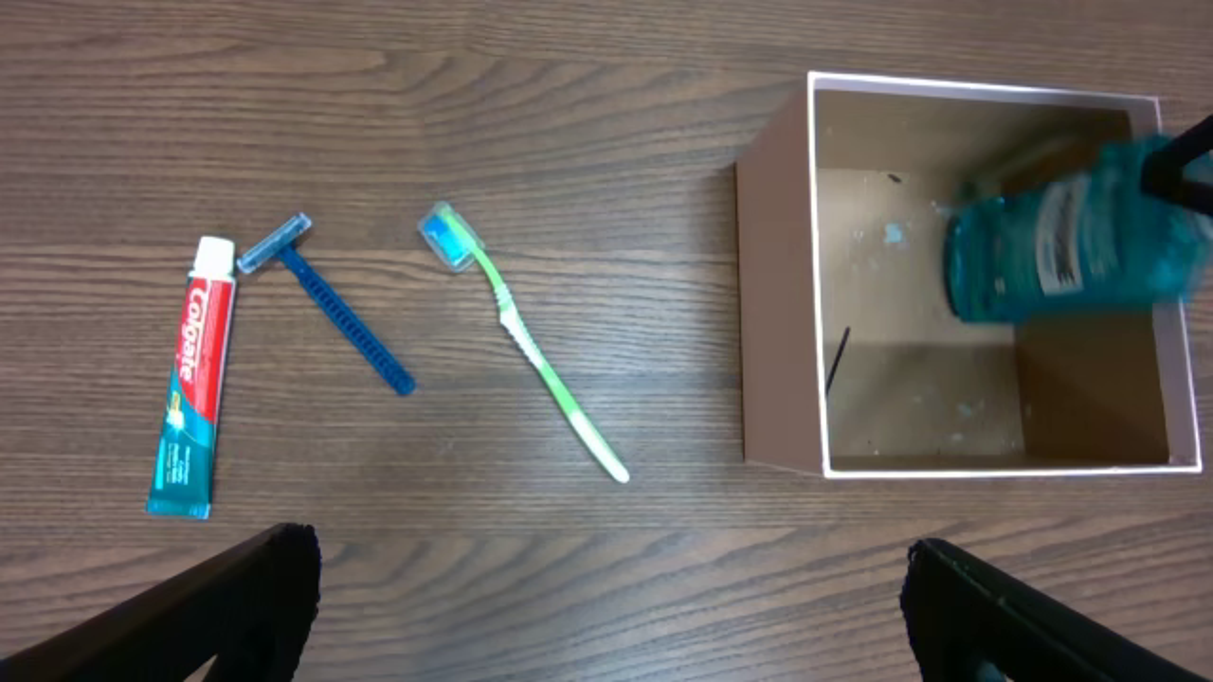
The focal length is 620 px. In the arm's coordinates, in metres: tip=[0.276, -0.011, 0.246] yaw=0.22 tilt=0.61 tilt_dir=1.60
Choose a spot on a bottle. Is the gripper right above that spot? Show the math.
Bottle: pixel (1092, 243)
Going straight down, the gripper lands at: (546, 465)
Offset right in the image ≈ 0.253 m
Offset up in the image ≈ 0.108 m
Image right, in the arm's axes = (cos(yaw), sin(yaw)) = (cos(0.22), sin(0.22)) = (0.976, 0.218)
Image up, in the arm's axes = (-sin(yaw), cos(yaw)) = (-0.218, 0.976)
Move = offset right × image right + offset up × image up = 0.253 × (0.976, 0.218) + 0.108 × (-0.218, 0.976) = (0.223, 0.161) m
Goal = tip + move = (0.276, -0.011) + (0.223, 0.161) = (0.499, 0.150) m
Length of the move = √(0.223² + 0.161²) = 0.275 m
Lined up (within 0.02 m)? 0.275 ≥ 0.02, so no
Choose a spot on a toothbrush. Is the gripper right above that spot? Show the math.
Toothbrush: pixel (452, 239)
Going straight down, the gripper lands at: (546, 465)
Offset right in the image ≈ -0.055 m
Offset up in the image ≈ 0.125 m
Image right, in the arm's axes = (cos(yaw), sin(yaw)) = (cos(0.22), sin(0.22)) = (0.976, 0.218)
Image up, in the arm's axes = (-sin(yaw), cos(yaw)) = (-0.218, 0.976)
Move = offset right × image right + offset up × image up = -0.055 × (0.976, 0.218) + 0.125 × (-0.218, 0.976) = (-0.081, 0.110) m
Goal = tip + move = (0.276, -0.011) + (-0.081, 0.110) = (0.195, 0.099) m
Length of the move = √((-0.081)² + 0.110²) = 0.137 m
Lined up (within 0.02 m)? 0.137 ≥ 0.02, so no
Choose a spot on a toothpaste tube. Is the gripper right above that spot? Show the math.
Toothpaste tube: pixel (179, 495)
Going straight down, the gripper lands at: (546, 465)
Offset right in the image ≈ -0.187 m
Offset up in the image ≈ -0.015 m
Image right, in the arm's axes = (cos(yaw), sin(yaw)) = (cos(0.22), sin(0.22)) = (0.976, 0.218)
Image up, in the arm's axes = (-sin(yaw), cos(yaw)) = (-0.218, 0.976)
Move = offset right × image right + offset up × image up = -0.187 × (0.976, 0.218) + (-0.015) × (-0.218, 0.976) = (-0.179, -0.055) m
Goal = tip + move = (0.276, -0.011) + (-0.179, -0.055) = (0.097, -0.066) m
Length of the move = √((-0.179)² + (-0.055)²) = 0.187 m
Lined up (within 0.02 m)? 0.187 ≥ 0.02, so no
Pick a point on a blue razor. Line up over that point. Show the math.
Blue razor: pixel (275, 247)
Going straight down, the gripper lands at: (546, 465)
Offset right in the image ≈ -0.147 m
Offset up in the image ≈ 0.116 m
Image right, in the arm's axes = (cos(yaw), sin(yaw)) = (cos(0.22), sin(0.22)) = (0.976, 0.218)
Image up, in the arm's axes = (-sin(yaw), cos(yaw)) = (-0.218, 0.976)
Move = offset right × image right + offset up × image up = -0.147 × (0.976, 0.218) + 0.116 × (-0.218, 0.976) = (-0.169, 0.081) m
Goal = tip + move = (0.276, -0.011) + (-0.169, 0.081) = (0.107, 0.070) m
Length of the move = √((-0.169)² + 0.081²) = 0.187 m
Lined up already (within 0.02 m)? 0.187 ≥ 0.02, so no
